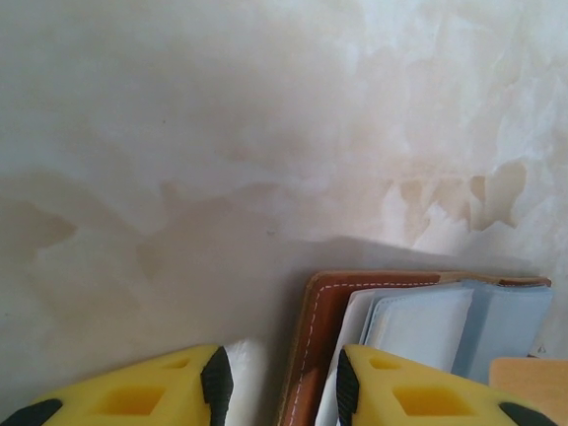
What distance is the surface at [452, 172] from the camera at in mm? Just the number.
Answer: 126
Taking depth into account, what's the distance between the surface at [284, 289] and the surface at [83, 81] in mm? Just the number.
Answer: 63
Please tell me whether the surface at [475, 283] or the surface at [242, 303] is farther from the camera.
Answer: surface at [475, 283]
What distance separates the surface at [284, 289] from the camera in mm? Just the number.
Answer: 97
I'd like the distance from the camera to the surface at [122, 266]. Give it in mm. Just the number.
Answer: 73
